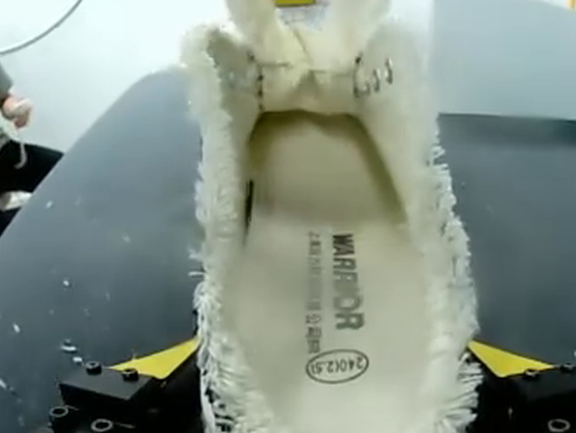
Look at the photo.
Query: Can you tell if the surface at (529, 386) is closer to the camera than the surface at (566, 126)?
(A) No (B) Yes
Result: B
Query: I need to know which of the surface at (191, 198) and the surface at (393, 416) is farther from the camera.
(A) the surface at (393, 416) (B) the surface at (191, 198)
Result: B
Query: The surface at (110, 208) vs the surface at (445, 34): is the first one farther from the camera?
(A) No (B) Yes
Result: A
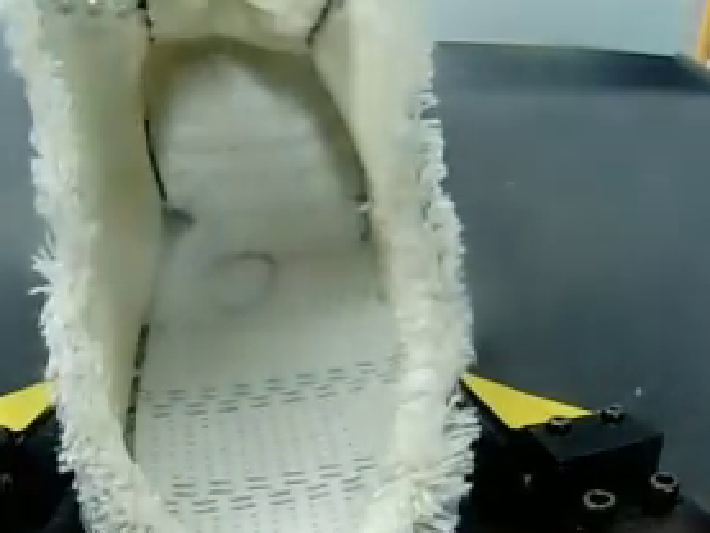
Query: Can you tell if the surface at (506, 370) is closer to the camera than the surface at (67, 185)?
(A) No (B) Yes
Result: A
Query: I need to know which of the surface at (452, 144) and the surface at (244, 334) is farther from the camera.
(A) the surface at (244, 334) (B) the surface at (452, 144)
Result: B
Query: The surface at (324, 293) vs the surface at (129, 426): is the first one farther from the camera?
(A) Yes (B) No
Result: A
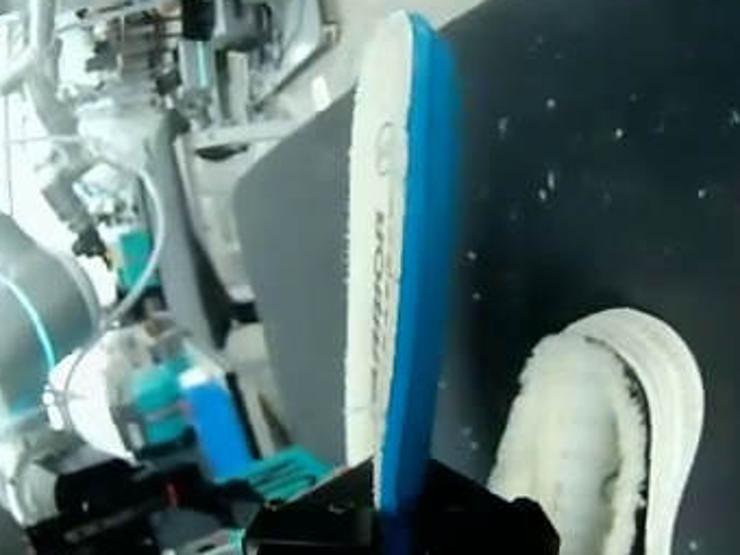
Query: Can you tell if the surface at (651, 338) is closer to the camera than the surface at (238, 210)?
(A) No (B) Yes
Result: B
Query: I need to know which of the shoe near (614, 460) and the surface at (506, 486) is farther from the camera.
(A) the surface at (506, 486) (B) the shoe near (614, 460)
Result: A
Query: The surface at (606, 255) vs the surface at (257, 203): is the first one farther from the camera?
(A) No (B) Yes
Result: A
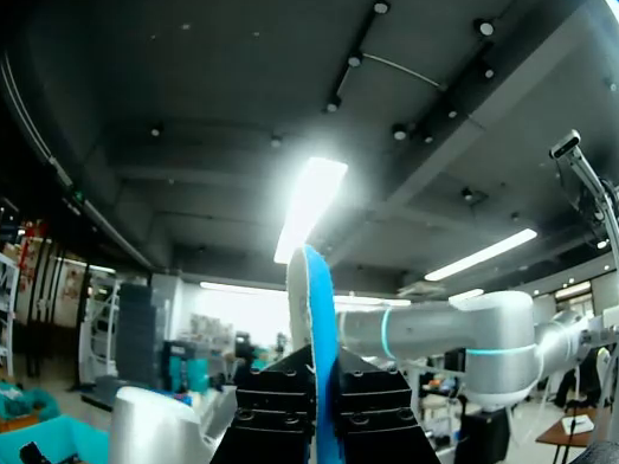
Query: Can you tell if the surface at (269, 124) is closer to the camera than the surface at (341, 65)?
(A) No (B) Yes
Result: A
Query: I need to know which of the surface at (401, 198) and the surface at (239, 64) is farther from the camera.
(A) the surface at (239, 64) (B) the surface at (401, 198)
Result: B
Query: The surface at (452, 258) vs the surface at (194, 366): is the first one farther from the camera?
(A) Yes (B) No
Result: A
